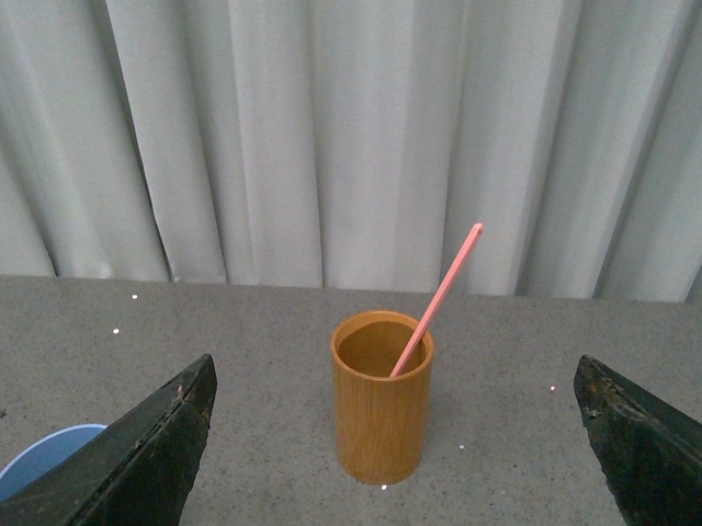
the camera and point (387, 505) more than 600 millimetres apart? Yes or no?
No
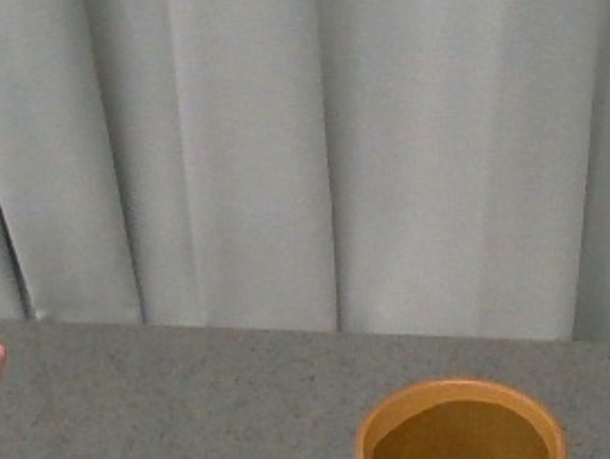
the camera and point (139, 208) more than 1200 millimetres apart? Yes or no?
No
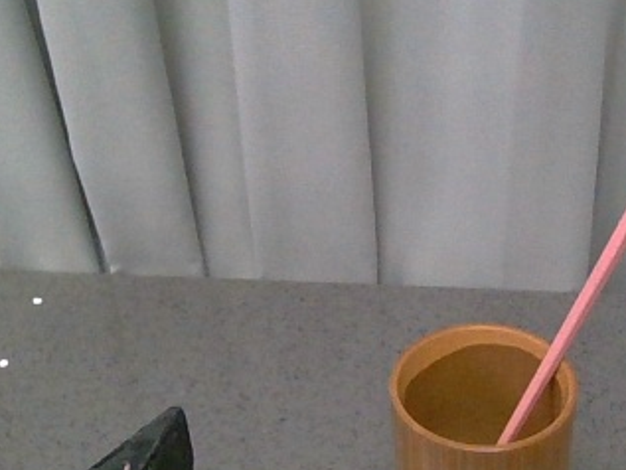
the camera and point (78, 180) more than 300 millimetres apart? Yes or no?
Yes
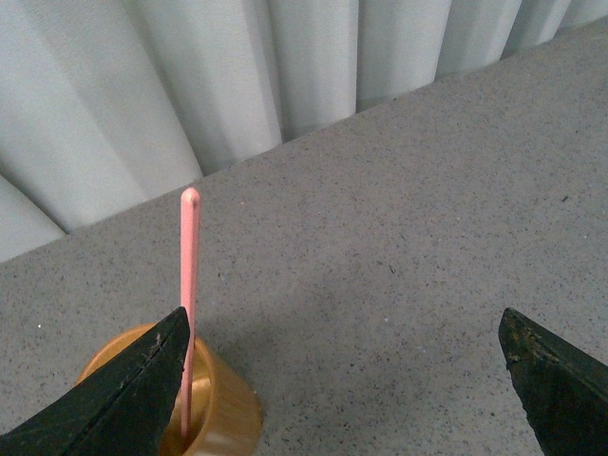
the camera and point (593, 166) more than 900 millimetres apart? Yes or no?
No
